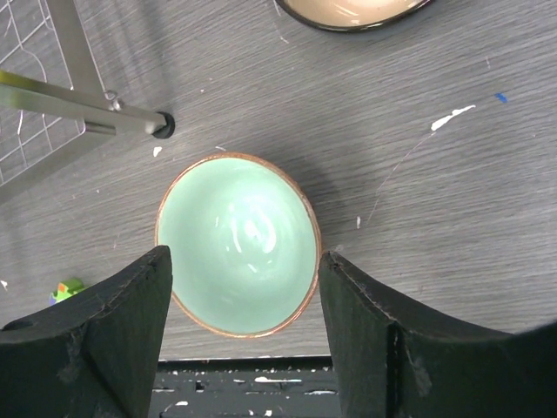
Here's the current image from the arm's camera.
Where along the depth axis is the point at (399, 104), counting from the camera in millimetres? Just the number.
256
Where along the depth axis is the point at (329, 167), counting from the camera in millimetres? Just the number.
276
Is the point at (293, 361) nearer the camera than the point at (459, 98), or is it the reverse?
point at (459, 98)
